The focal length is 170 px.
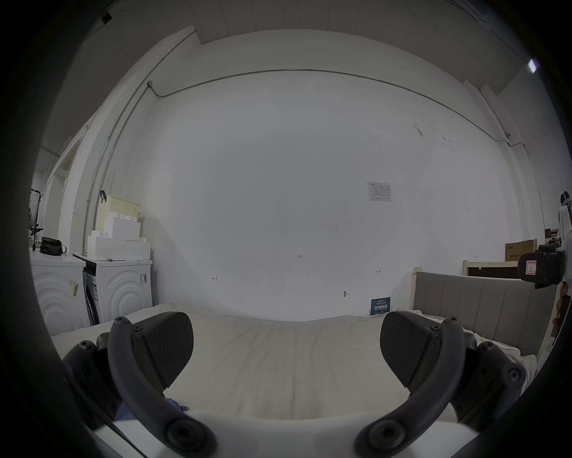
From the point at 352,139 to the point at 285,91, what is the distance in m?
0.928

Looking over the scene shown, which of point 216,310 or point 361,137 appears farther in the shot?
point 361,137

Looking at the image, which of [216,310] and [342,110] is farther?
[342,110]

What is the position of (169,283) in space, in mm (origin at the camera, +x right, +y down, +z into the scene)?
(-1026, 472, 1212)

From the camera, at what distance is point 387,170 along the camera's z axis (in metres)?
1.262

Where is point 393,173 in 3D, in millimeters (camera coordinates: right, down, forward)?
(953, -494, 1256)

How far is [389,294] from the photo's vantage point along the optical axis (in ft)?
3.682

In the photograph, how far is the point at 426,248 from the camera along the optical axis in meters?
1.151

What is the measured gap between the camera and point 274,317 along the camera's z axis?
44.87 inches

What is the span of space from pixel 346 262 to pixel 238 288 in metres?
0.830

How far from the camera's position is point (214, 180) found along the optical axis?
4.319 ft

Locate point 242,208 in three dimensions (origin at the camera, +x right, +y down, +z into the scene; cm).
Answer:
(-34.1, -16.4, 127.0)

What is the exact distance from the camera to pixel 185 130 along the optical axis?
4.695 feet

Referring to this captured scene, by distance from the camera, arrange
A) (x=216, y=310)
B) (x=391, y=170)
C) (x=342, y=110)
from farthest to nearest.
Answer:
(x=342, y=110) > (x=391, y=170) > (x=216, y=310)

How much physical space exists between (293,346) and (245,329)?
330 millimetres

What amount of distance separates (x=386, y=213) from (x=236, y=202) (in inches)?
47.69

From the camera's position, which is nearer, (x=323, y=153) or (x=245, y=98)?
(x=323, y=153)

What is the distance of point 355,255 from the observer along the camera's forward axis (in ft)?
3.877

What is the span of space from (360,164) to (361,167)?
0.104ft

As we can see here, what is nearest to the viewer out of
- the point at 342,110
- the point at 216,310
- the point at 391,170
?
the point at 216,310

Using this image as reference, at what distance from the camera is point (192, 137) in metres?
1.408

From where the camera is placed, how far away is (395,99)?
1.393 metres

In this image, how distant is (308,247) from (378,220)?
0.599m
